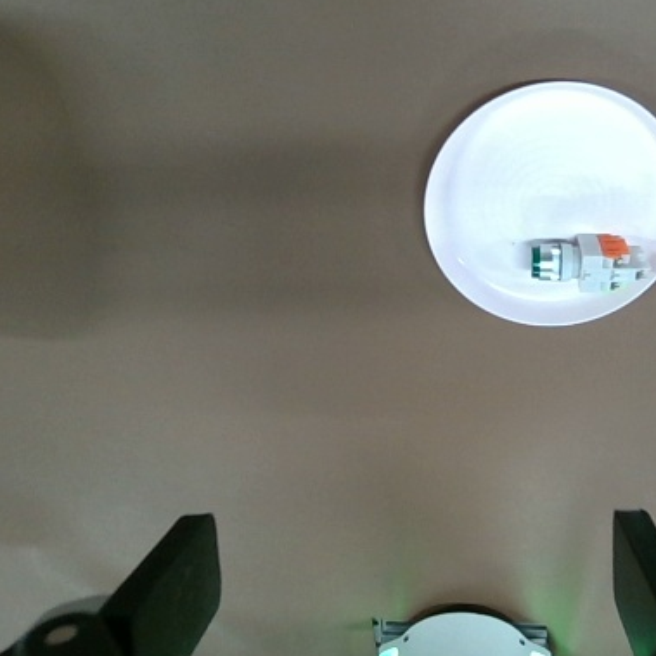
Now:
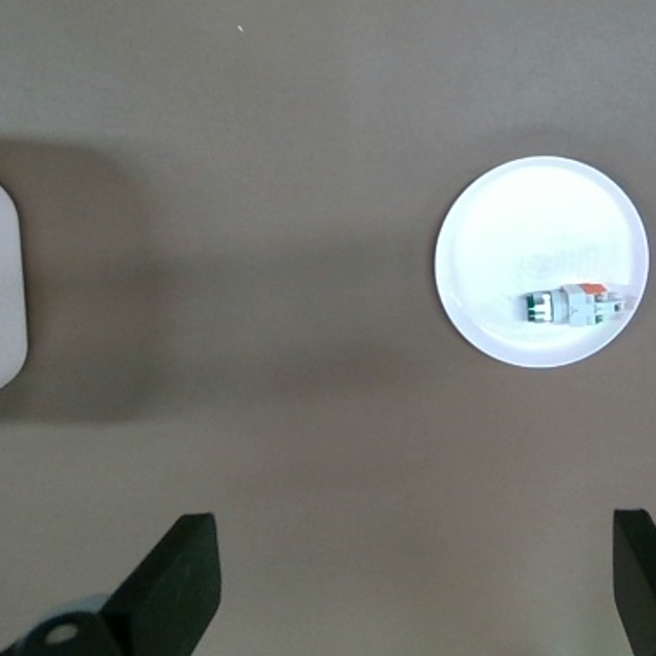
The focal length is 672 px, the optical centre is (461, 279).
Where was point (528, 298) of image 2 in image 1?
[534, 249]
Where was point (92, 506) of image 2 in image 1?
[49, 414]
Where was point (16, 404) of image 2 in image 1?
out of view
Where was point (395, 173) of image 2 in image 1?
[381, 82]
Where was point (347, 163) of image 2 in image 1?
[319, 64]
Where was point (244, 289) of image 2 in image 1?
[197, 208]
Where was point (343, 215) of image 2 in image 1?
[314, 130]
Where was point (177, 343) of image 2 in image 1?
[123, 261]
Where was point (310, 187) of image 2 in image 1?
[273, 92]
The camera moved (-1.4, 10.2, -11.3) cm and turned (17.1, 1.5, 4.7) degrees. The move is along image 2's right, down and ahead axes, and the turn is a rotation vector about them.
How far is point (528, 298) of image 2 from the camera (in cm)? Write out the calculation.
In image 1: (534, 249)
Lens distortion: small
With the camera's turn undone = (534, 249) rotated by (-17.1, -1.5, -4.7) degrees = (524, 447)
Parallax in y = 447 − 298 = 149 px
Pixels from centre = 447 − 279 = 168 px
Depth = (focal length × move down − pixels from centre × move ahead) ÷ parallax = (672 × 10.2 − 168 × (-11.3)) ÷ 149 = (6854.4 − (-1898.4)) ÷ 149 = 8752.8 ÷ 149 = 58.7 cm
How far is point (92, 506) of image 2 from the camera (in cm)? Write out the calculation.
In image 1: (49, 414)
Lens distortion: small
With the camera's turn undone = (49, 414) rotated by (-17.1, -1.5, -4.7) degrees = (-6, 689)
Parallax in y = 689 − 506 = 183 px
Pixels from centre = 689 − 279 = 410 px
Depth = (focal length × move down − pixels from centre × move ahead) ÷ parallax = (672 × 10.2 − 410 × (-11.3)) ÷ 183 = (6854.4 − (-4633)) ÷ 183 = 11487.4 ÷ 183 = 62.8 cm
